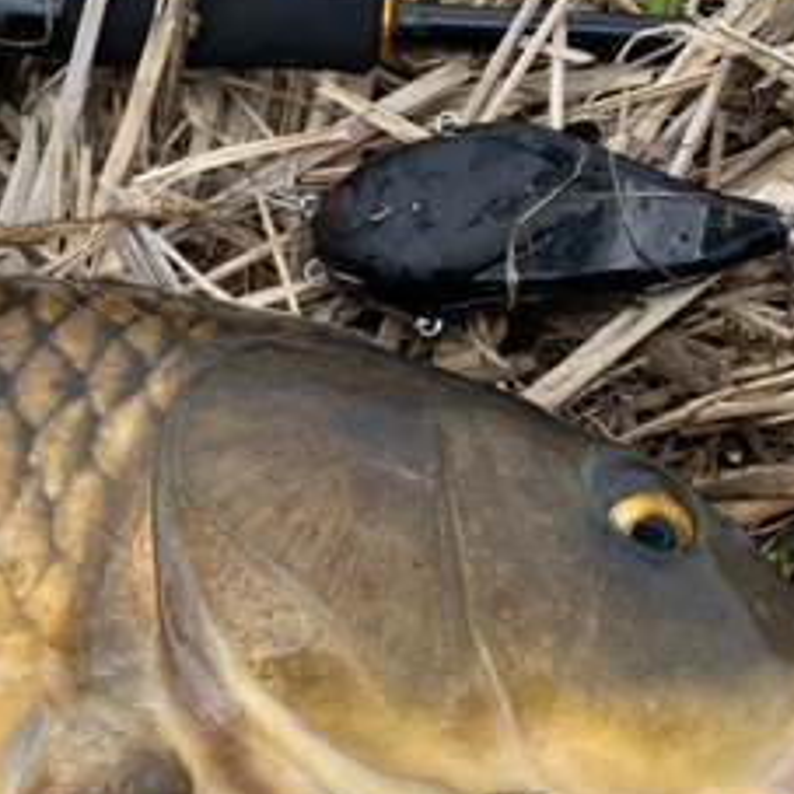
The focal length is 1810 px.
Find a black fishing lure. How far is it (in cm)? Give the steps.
Location: (526, 225)
Edge pixels: (313, 225), (788, 225)
Span in pixels = 788 - 313 = 475 px
Actual span ≈ 10.9 cm
Depth = focal length · actual span / span in pixels = 1810 · 10.9 / 475 = 41.5 cm
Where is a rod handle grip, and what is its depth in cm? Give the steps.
Location: (243, 19)
Edge pixels: (68, 5), (383, 29)
Span in pixels = √((383 - 68)² + (29 - 5)²) = 316 px
Actual span ≈ 7.7 cm
Depth = focal length · actual span / span in pixels = 1810 · 7.7 / 316 = 44.1 cm
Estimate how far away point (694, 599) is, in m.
0.332
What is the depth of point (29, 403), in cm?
35.2
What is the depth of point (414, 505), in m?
0.342
